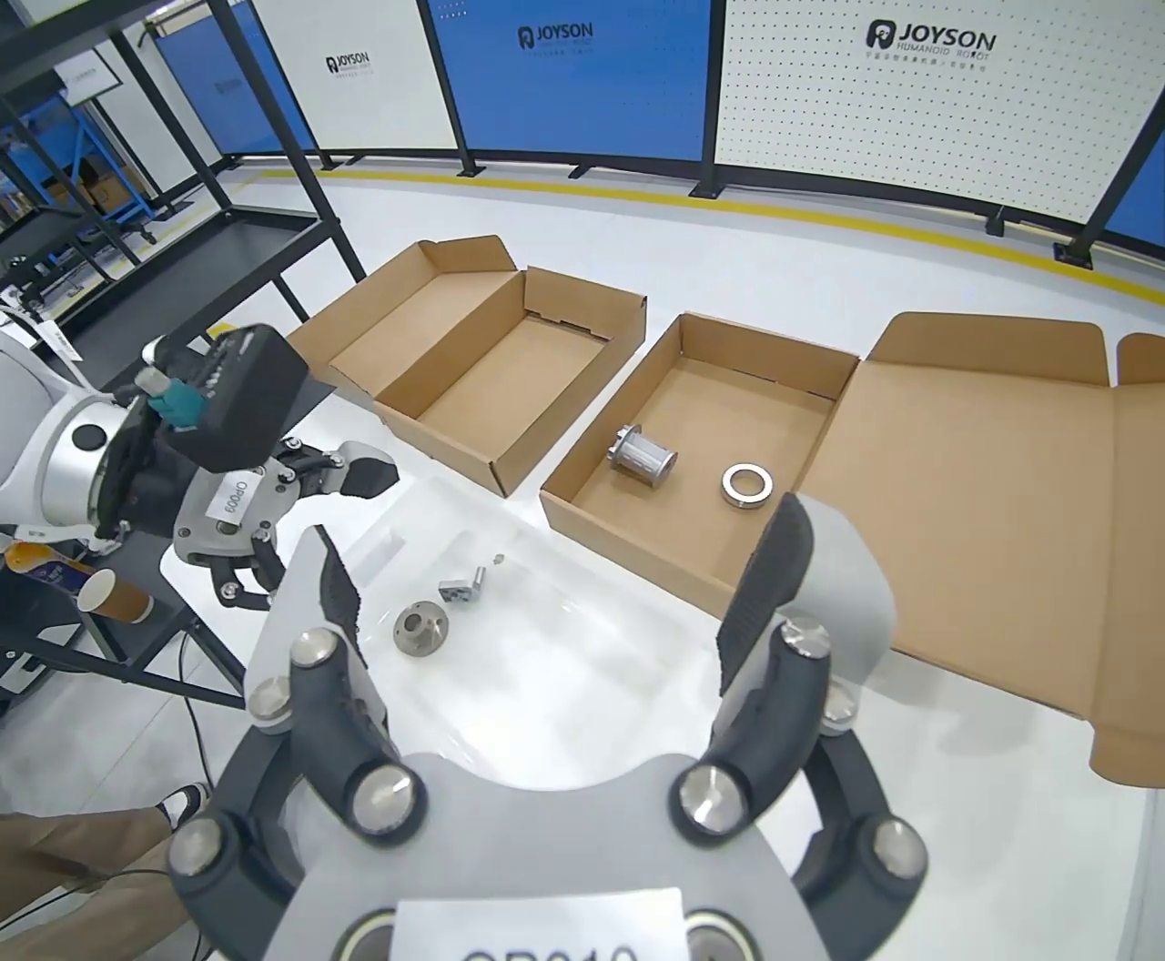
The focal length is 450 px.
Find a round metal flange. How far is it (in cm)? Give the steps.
Location: (421, 630)
Edge pixels: (403, 610), (439, 647)
Span in the image = √((439 - 403)² + (647 - 610)²) = 52 px
True span ≈ 5.0 cm
Distance from the camera = focal length × true span / span in the image = 450 × 5.0 / 52 = 43.3 cm
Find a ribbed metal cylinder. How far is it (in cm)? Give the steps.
Location: (644, 456)
Edge pixels: (615, 440), (670, 471)
Span in the image = √((670 - 615)² + (471 - 440)²) = 63 px
True span ≈ 6.4 cm
Distance from the camera = focal length × true span / span in the image = 450 × 6.4 / 63 = 45.7 cm
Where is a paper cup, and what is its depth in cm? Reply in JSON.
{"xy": [115, 595], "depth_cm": 63.1}
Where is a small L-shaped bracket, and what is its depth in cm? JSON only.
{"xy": [463, 584], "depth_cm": 43.7}
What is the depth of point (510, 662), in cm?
40.6
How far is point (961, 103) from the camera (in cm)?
92.2
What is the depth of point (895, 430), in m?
0.37
